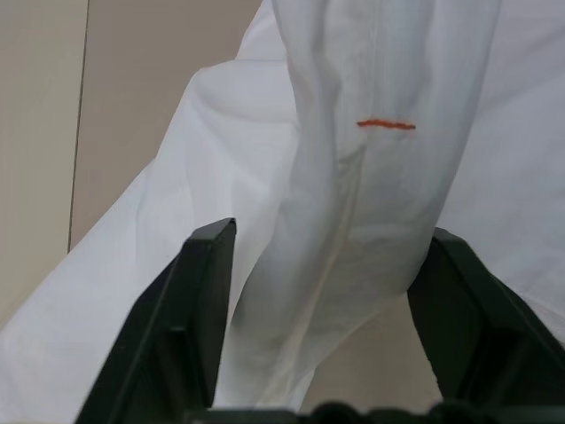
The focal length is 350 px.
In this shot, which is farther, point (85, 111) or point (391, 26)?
point (85, 111)

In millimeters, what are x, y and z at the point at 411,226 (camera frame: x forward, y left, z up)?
(72, -26, -3)

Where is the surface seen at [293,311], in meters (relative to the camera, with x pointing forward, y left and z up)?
(0.081, -0.002, -0.023)

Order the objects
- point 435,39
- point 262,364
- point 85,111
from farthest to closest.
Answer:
1. point 85,111
2. point 262,364
3. point 435,39

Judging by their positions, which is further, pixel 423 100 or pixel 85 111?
pixel 85 111

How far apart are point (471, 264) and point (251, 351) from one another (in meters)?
0.056

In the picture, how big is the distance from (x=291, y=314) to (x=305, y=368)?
0.022 metres

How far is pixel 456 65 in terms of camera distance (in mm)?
66

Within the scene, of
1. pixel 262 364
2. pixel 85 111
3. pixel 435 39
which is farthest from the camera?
pixel 85 111

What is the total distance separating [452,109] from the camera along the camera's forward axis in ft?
0.220

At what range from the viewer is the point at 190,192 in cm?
15.8

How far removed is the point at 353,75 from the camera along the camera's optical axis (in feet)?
0.220

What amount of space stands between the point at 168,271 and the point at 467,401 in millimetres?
66

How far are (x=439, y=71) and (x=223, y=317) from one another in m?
0.066

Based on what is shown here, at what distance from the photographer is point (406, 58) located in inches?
2.56

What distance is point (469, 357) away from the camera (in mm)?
68

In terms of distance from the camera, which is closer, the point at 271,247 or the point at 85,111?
the point at 271,247

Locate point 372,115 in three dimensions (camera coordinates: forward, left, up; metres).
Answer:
(0.066, -0.017, 0.018)

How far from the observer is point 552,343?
0.062 m

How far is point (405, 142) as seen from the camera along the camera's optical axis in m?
0.066

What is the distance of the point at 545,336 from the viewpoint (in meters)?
0.063

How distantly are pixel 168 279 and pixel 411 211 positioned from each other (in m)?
0.049
